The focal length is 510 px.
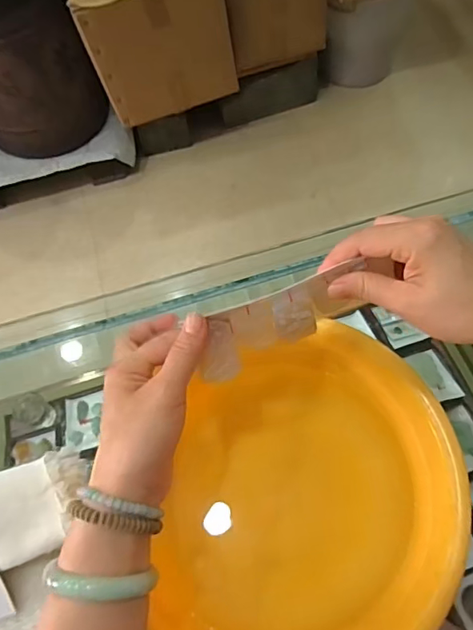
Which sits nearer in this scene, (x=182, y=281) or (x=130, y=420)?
(x=130, y=420)

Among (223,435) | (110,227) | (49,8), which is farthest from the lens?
(110,227)

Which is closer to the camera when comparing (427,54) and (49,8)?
(49,8)

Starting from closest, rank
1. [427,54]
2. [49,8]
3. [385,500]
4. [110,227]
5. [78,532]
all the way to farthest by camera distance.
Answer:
[78,532], [385,500], [49,8], [110,227], [427,54]

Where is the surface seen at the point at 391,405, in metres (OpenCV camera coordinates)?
(0.141, 0.082, 0.447)

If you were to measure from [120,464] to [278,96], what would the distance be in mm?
1698

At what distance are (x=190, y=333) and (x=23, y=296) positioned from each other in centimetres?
148.3

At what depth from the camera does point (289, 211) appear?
1.690 m

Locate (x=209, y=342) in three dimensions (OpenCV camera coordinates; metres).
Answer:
(-0.017, 0.019, 0.360)

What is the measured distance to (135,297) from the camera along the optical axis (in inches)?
62.25

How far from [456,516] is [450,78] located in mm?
1912

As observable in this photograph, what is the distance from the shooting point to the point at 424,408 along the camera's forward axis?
1.372 ft

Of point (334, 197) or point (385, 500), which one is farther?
point (334, 197)

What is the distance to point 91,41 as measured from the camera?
4.395 ft

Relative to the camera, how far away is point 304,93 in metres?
1.821

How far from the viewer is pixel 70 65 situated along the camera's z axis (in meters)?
1.449

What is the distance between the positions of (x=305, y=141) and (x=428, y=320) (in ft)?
5.316

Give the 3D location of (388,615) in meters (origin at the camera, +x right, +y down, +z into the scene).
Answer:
(0.115, 0.225, 0.375)

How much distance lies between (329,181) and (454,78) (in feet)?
2.251

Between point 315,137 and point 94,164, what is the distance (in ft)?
2.519

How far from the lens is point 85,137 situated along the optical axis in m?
1.644

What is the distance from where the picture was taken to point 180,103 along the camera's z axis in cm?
157.1

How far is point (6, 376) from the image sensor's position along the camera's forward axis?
0.685m
